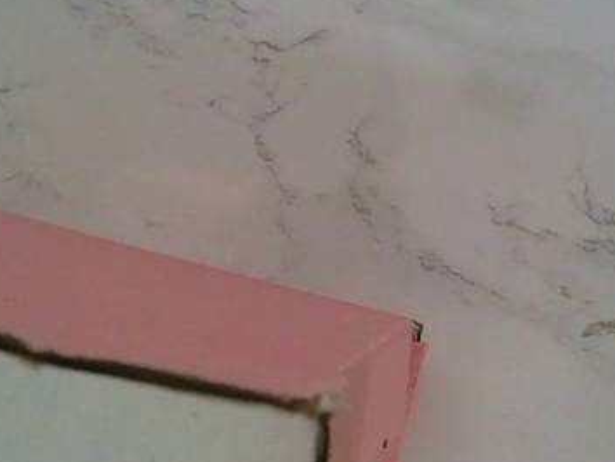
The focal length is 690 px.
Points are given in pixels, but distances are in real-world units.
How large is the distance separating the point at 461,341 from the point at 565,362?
0.033 m

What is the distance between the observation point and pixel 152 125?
0.856 feet

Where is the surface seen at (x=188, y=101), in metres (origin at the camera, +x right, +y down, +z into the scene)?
(-0.045, -0.048, 0.262)

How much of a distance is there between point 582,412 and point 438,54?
0.446 feet

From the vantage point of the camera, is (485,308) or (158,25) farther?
(158,25)

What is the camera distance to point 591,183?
0.229 m

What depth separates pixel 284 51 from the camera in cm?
26.5

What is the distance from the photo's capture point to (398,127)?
24.6 centimetres

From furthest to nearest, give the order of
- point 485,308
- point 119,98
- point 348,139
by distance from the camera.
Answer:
1. point 119,98
2. point 348,139
3. point 485,308

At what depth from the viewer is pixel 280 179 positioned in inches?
9.66

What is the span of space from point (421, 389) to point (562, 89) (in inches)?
4.66

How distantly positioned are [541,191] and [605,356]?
5.9 cm

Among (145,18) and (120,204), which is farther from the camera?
(145,18)

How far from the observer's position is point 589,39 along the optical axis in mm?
248

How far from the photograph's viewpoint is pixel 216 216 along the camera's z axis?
0.244 metres

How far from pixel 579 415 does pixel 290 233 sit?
4.34 inches

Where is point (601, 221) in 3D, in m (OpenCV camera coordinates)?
(0.098, -0.003, 0.223)

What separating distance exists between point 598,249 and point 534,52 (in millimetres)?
77

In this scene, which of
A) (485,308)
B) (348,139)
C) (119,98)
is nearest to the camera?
(485,308)

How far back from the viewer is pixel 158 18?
0.278 metres

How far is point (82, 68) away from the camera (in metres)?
0.275

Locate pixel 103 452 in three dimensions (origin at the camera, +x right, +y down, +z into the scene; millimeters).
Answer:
(-68, 74, 227)

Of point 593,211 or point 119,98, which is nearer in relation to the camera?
point 593,211
